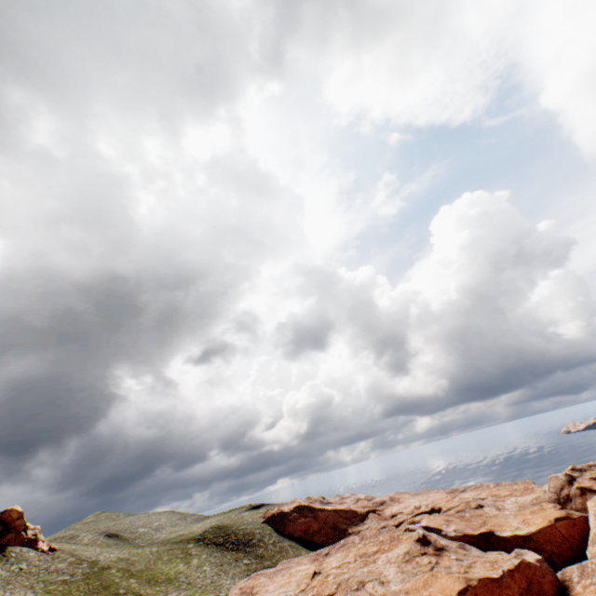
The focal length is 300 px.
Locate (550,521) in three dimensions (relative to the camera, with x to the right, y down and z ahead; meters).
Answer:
(42.00, 37.20, 49.50)

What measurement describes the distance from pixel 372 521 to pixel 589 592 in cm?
4504

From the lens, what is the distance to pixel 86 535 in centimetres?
7894

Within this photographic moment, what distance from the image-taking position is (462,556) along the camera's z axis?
44.9m

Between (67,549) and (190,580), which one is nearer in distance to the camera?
(190,580)

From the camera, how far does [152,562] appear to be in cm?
5834

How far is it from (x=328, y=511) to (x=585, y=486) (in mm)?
53590

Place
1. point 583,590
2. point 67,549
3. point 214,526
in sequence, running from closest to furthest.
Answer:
point 583,590, point 67,549, point 214,526

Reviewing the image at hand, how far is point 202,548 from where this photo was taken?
207ft

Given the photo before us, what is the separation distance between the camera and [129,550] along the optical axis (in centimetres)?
6769

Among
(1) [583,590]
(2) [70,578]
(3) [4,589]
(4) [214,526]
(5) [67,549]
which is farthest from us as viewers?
(4) [214,526]

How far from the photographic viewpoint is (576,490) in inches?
2381

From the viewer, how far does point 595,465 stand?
233 ft

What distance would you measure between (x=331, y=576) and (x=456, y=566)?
17825 mm

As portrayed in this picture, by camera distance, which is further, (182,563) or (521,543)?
(182,563)

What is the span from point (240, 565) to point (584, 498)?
68367 mm

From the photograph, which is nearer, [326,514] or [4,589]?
[4,589]

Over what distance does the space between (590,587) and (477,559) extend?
41.0 ft

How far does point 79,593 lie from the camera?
47.3 m

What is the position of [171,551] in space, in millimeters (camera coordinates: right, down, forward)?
(-26465, 53223, 62500)

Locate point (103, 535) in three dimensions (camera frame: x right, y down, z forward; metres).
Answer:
(-51.27, 62.58, 78.69)

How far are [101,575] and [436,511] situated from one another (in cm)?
6759

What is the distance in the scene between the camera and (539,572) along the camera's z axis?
127 feet
